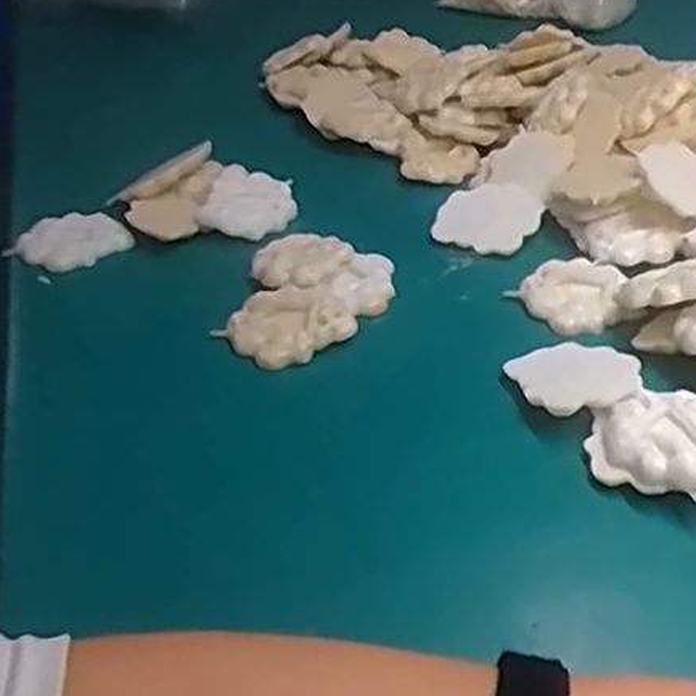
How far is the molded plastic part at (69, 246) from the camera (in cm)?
60.8
